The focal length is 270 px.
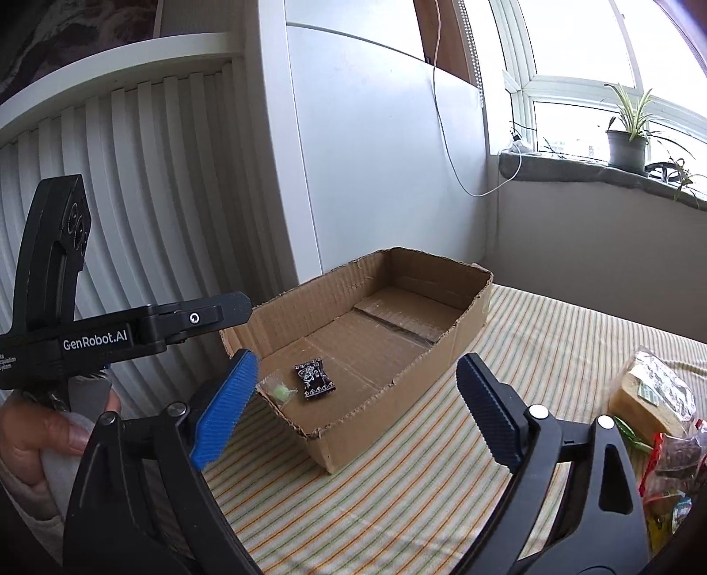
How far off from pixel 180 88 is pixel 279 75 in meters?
0.17

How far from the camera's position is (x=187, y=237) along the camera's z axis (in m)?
0.32

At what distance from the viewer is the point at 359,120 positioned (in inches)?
12.46

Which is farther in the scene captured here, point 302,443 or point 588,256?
point 588,256

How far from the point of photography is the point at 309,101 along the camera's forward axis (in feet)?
0.84

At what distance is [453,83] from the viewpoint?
465 millimetres

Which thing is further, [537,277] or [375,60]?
[537,277]

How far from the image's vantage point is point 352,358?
0.27m

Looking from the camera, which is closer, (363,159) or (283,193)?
(283,193)

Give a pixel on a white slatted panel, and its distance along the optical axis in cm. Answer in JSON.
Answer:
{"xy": [145, 212], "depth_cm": 26.9}

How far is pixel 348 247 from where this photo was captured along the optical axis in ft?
1.18

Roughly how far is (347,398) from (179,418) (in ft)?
0.59

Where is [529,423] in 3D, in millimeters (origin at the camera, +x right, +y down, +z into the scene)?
(53, 44, 62)

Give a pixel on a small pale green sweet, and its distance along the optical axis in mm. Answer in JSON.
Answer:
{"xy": [279, 391], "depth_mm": 225}

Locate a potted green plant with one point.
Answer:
[627,141]

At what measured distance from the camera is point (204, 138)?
293 millimetres

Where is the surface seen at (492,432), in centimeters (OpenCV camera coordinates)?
(4.5, 5.0, 7.1)

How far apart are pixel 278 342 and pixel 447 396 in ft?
0.61

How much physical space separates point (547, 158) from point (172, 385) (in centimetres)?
95.2

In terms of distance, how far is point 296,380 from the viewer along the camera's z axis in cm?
24.7
